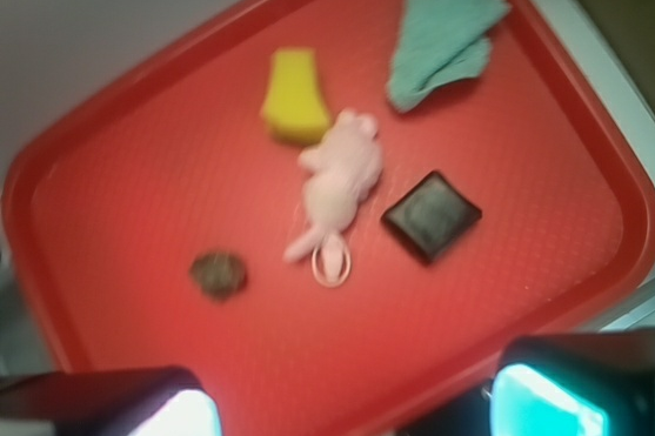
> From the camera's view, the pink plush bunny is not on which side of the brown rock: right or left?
left
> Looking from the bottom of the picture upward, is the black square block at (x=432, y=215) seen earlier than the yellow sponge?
yes
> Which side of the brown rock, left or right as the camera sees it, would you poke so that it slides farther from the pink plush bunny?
right
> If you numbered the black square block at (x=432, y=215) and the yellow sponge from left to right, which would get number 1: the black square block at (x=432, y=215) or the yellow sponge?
the yellow sponge
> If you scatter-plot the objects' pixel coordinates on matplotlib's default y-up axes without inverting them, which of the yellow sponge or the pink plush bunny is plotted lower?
the yellow sponge
